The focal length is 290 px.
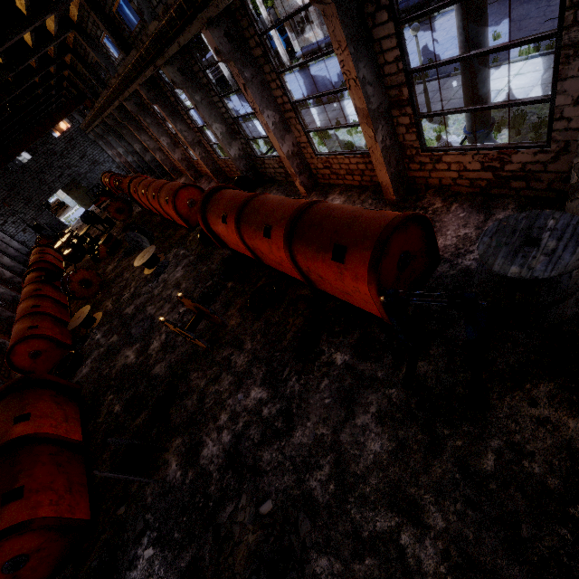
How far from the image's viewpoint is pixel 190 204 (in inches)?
645

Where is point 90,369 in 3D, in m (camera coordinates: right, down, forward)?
(-9.04, 3.63, 13.12)

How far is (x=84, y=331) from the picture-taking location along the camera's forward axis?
15.9 metres

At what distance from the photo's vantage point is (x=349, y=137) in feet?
49.3

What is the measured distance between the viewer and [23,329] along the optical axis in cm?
1456

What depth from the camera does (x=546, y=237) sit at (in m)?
4.88

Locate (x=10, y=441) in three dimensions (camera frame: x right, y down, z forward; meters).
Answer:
(-8.29, 4.50, 8.60)

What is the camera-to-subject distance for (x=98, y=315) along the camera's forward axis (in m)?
16.3

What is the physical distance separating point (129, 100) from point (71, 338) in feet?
49.7

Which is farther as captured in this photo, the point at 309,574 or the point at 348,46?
the point at 348,46

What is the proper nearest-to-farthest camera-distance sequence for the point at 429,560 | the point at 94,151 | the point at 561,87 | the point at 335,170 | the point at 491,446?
the point at 429,560 → the point at 491,446 → the point at 561,87 → the point at 335,170 → the point at 94,151

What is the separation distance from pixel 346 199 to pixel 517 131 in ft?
18.3

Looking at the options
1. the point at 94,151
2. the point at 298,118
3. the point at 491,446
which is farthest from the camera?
the point at 94,151

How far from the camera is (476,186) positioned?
7.88 meters

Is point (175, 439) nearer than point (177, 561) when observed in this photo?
No

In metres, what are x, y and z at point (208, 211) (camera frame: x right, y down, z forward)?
(-3.40, -3.28, 12.14)

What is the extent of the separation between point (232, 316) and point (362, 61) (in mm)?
8061

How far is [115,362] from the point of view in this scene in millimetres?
12406

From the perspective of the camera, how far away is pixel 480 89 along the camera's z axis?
23.0 feet

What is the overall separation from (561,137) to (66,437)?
15.6 meters

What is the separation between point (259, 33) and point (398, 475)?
1194 centimetres

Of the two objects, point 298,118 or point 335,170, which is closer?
point 298,118

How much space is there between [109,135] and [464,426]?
135 feet
